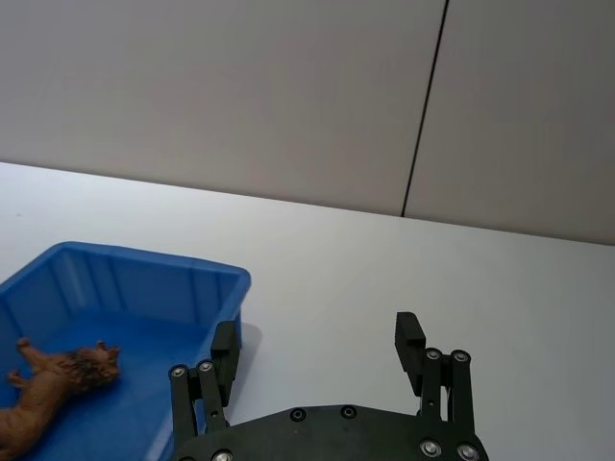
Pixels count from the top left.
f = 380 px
Where along the depth axis is the point at (307,226), counting from the camera? 513 millimetres.
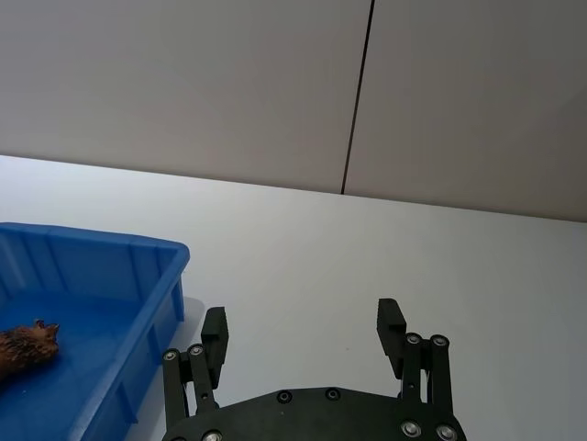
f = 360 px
Where along the depth axis is the point at (398,208), counting from the camera? 537 millimetres.
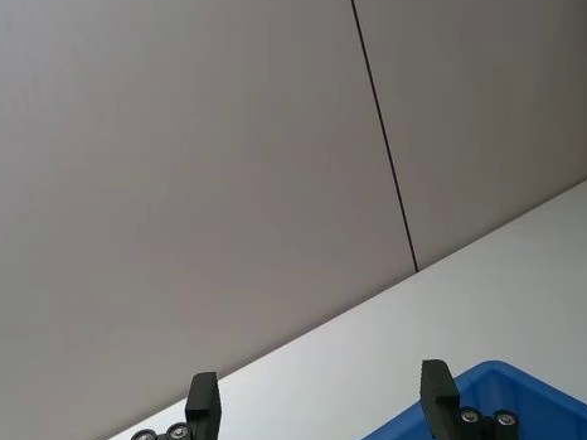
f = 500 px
Where along the depth axis is the point at (67,127), counting from the camera? 449 millimetres.
